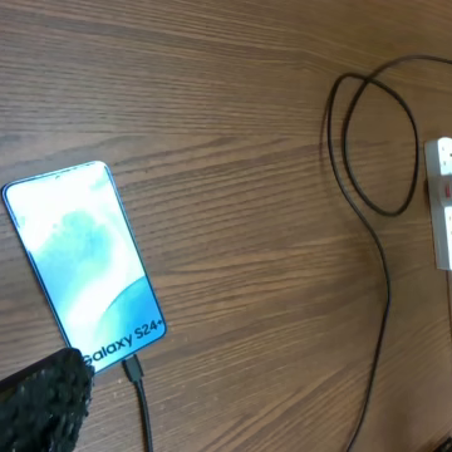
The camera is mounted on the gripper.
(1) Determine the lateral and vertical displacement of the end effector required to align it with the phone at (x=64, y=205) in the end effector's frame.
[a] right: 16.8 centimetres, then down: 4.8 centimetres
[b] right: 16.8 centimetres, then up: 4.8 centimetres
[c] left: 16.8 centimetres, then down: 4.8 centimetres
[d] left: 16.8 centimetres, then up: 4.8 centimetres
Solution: [c]
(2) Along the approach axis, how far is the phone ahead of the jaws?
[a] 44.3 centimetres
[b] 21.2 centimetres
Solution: [b]
